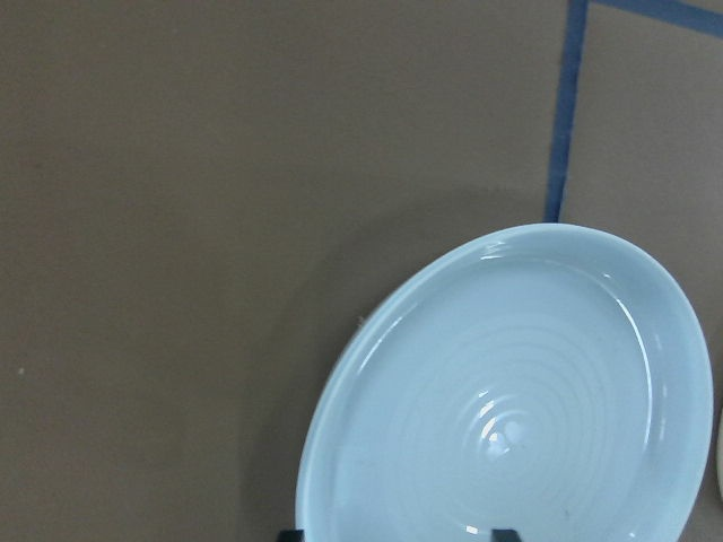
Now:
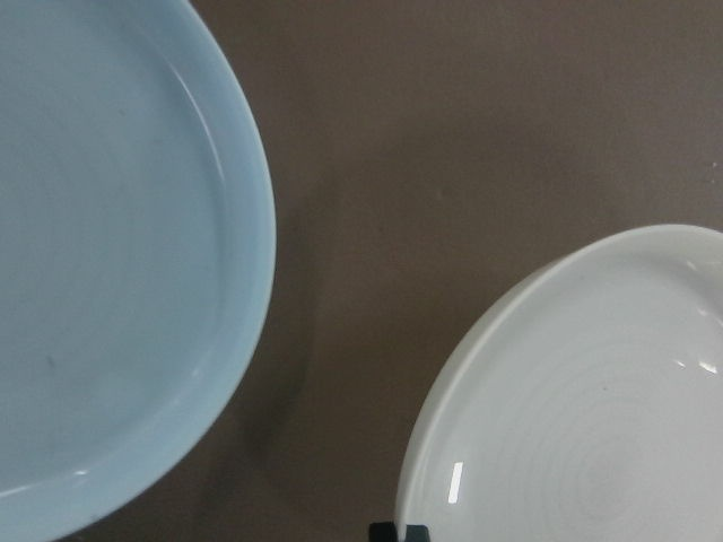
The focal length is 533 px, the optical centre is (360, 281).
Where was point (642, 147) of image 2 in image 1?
out of view
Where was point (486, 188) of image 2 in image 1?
out of view
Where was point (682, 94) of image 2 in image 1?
out of view
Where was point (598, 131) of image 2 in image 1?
out of view
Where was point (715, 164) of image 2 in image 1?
out of view
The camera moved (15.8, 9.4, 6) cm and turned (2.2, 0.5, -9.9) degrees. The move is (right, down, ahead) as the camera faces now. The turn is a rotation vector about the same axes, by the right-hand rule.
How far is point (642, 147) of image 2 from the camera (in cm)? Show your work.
Match in image 1: out of view, so can't triangulate
Estimated depth ≈ 25.4 cm
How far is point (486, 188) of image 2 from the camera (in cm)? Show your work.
Match in image 1: out of view, so can't triangulate
Estimated depth ≈ 22.7 cm
